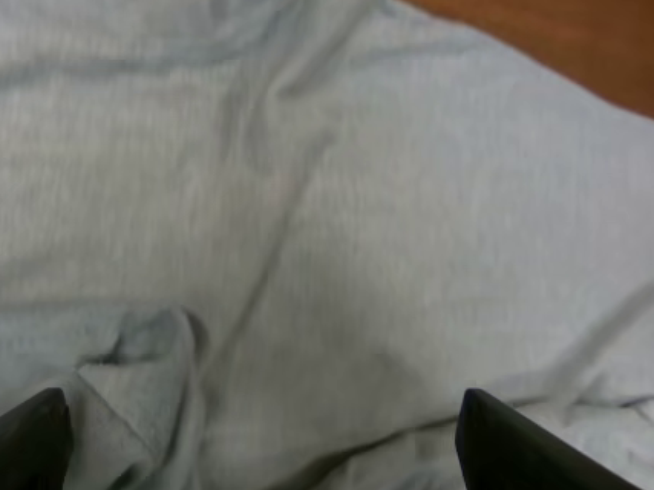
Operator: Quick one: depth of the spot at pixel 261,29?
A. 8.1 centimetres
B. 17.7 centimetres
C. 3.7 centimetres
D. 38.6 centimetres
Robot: B. 17.7 centimetres
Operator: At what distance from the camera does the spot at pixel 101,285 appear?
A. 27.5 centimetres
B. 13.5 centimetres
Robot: B. 13.5 centimetres
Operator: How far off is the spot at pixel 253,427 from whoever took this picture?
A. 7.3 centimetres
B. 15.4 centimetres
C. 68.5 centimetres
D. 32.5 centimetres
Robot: B. 15.4 centimetres
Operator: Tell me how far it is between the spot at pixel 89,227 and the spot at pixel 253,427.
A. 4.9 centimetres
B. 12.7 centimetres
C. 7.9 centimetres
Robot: C. 7.9 centimetres
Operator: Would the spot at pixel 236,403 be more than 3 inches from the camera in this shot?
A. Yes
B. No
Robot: A. Yes
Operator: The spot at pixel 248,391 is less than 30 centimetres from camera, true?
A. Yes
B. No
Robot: A. Yes
